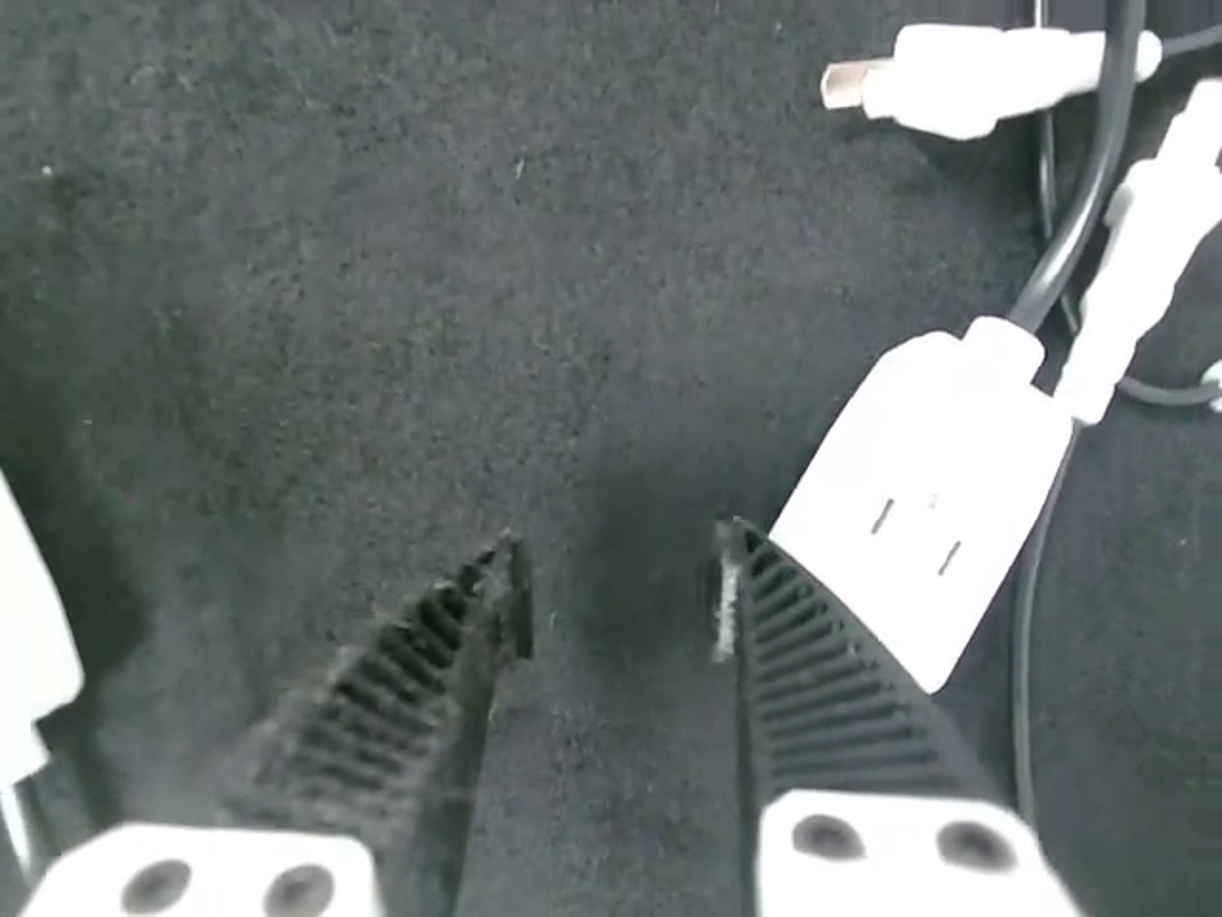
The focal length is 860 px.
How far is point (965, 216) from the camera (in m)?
0.149
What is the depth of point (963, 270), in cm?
14.9
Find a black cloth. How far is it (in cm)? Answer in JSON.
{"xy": [287, 287], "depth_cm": 14.4}
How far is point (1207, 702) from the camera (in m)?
0.151
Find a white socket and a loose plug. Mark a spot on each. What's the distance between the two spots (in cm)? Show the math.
White socket: pixel (936, 507), depth ≈ 13.0 cm
Loose plug: pixel (974, 77), depth ≈ 13.1 cm
Offset across the image ≈ 6.5 cm
Depth offset = 13.1 − 13.0 = 0.1 cm
Distance = √(offset across the image² + depth offset²) = √(6.5² + 0.1²) = 6.5 cm
